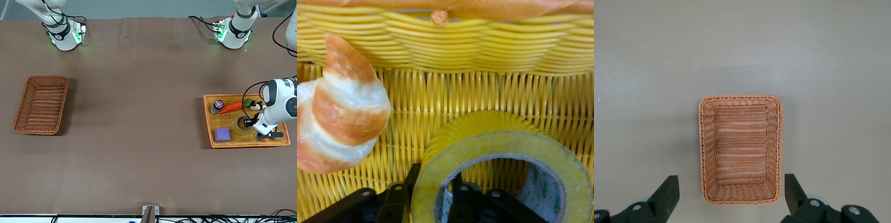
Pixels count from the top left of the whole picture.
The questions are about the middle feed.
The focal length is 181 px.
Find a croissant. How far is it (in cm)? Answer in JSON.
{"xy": [341, 109], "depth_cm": 9.9}
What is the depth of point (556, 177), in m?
0.110
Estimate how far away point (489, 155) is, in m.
0.103
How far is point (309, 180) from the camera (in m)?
0.162
